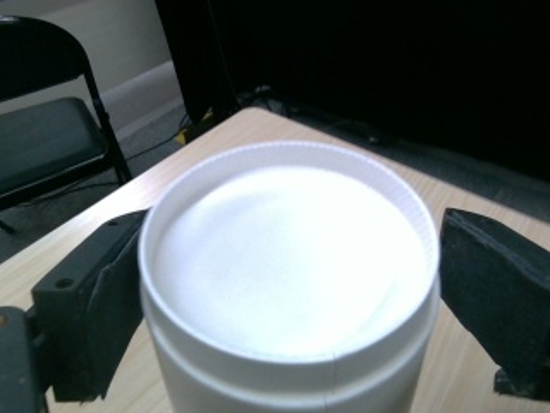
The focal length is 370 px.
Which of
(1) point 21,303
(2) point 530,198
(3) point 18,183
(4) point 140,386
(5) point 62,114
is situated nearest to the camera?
(4) point 140,386

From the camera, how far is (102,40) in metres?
1.407

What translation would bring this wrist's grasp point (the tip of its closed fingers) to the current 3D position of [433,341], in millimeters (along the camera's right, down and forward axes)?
(128, 105, 202)

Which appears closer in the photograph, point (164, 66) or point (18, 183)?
point (18, 183)

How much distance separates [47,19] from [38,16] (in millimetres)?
27

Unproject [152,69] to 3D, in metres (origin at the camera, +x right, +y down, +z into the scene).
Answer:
(-0.549, -0.610, 1.639)

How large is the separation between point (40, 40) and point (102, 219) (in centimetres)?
49.7

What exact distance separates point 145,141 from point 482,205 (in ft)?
5.070

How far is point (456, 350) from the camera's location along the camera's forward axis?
31.1cm

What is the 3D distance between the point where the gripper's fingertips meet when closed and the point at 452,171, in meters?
1.465

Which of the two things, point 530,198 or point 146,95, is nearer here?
point 530,198

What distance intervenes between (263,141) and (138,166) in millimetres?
1191

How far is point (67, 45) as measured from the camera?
74.2 centimetres

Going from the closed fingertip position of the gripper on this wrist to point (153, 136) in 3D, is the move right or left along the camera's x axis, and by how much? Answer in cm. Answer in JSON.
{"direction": "left", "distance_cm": 57.2}

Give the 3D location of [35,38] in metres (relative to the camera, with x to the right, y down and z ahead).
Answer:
(-0.459, -0.321, 0.691)

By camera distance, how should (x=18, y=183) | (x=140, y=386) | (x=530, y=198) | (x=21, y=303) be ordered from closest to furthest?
(x=140, y=386)
(x=21, y=303)
(x=18, y=183)
(x=530, y=198)

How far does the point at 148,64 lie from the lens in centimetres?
160.1

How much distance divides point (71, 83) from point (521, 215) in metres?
1.503

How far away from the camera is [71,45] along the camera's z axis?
0.745m

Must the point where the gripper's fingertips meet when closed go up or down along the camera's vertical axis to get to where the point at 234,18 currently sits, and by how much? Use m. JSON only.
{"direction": "up", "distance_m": 0.683}

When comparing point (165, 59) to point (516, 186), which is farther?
point (165, 59)

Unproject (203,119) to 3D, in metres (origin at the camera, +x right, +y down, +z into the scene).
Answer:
(-0.296, -0.359, 1.534)

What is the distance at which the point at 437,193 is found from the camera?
442 mm

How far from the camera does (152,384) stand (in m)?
0.300

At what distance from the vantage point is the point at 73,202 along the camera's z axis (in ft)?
4.639

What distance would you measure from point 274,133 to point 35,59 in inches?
21.63

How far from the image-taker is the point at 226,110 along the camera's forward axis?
1524 millimetres
